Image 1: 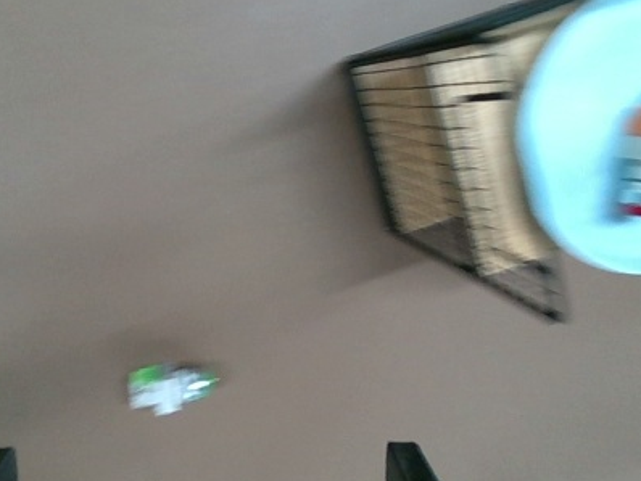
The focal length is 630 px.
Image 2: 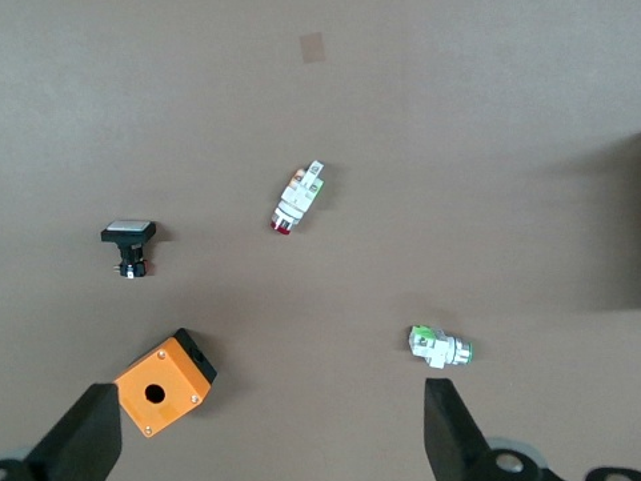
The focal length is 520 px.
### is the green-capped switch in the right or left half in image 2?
Right.

